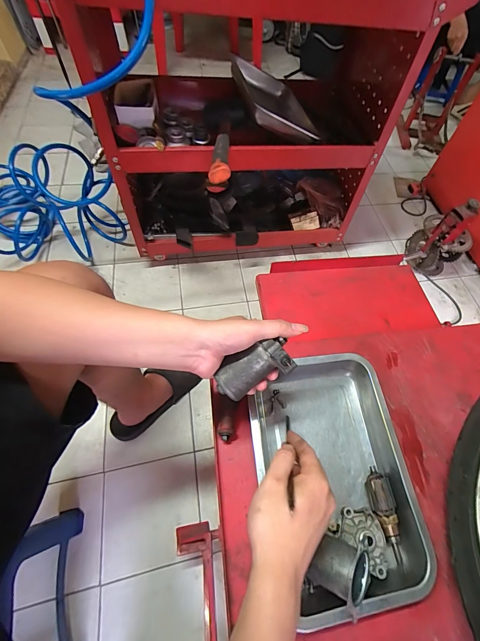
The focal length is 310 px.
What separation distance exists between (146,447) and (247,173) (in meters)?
0.896

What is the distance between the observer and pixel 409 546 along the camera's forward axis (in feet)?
1.391

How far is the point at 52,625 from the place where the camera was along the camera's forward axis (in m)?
0.651

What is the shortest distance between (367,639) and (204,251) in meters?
0.906

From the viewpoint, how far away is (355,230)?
44.88 inches

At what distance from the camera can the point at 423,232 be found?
39.43 inches

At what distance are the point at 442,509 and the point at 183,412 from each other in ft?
1.919

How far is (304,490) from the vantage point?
311mm

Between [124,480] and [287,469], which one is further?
[124,480]

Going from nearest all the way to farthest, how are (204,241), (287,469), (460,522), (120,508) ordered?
(287,469), (460,522), (120,508), (204,241)

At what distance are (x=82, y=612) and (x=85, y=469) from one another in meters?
0.242

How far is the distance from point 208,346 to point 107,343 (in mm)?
102

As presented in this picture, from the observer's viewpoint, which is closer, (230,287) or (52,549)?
(52,549)

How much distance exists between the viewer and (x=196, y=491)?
749 millimetres

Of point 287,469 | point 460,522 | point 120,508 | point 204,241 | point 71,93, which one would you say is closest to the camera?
point 287,469

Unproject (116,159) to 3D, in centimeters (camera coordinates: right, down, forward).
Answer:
(-26.4, -35.6, 69.6)

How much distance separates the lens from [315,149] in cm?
73.3

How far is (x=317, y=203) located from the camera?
968mm

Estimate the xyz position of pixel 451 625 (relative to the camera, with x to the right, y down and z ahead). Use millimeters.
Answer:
(267, 378, 393)

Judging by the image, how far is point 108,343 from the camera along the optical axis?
34.3 centimetres

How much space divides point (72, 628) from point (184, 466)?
1.000 feet

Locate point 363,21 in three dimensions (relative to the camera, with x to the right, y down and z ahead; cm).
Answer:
(22.4, -54.4, 51.1)

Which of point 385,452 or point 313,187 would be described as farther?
point 313,187
